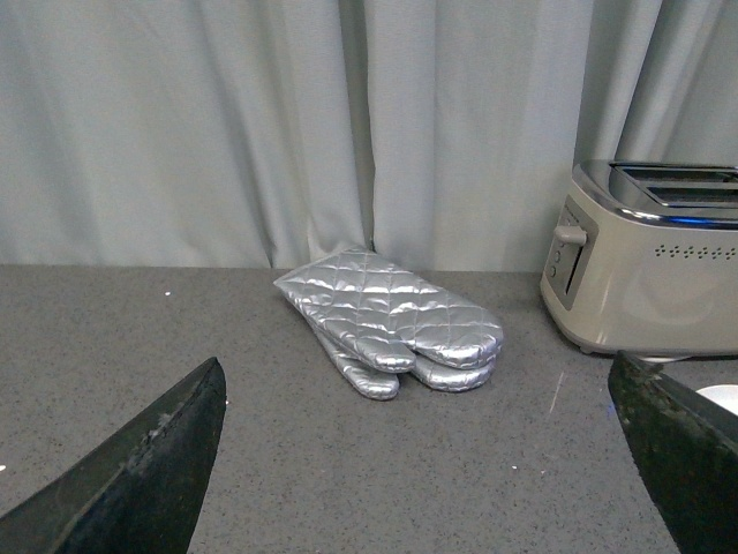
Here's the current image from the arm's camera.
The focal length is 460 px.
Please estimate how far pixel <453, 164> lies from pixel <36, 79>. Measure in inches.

Approximately 20.5 in.

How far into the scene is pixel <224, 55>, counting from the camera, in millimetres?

533 mm, roughly.

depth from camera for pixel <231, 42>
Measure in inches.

About 20.7 in from the camera.

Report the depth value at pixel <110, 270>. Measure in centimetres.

Its depth is about 67.2 cm.

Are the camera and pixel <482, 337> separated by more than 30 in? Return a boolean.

False

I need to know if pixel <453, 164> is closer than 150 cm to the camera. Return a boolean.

True

